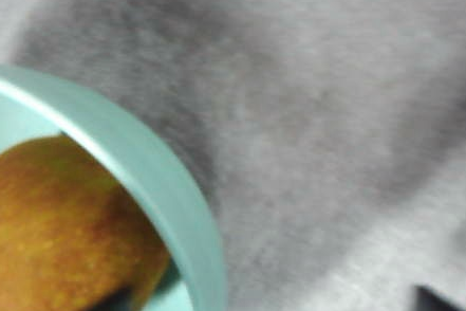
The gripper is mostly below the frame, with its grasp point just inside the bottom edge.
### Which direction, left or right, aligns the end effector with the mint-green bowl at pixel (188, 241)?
left

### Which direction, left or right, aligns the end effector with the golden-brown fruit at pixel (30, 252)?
left

